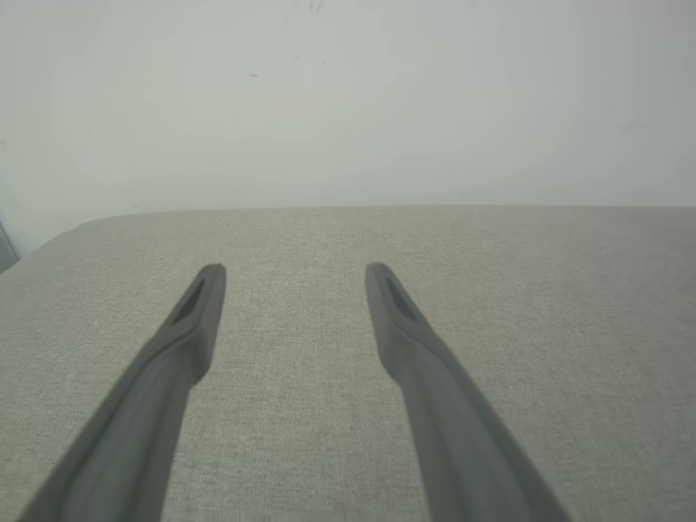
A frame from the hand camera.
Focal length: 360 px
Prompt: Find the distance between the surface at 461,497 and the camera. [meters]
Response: roughly 0.056 meters

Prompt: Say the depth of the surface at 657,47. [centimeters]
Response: roughly 57.0 centimeters

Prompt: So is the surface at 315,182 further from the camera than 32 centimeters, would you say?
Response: yes

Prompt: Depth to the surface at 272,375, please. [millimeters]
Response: roughly 237 millimeters

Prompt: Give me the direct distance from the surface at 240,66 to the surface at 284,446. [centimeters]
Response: roughly 57.4 centimeters

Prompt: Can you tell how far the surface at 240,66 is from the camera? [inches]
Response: roughly 21.9 inches

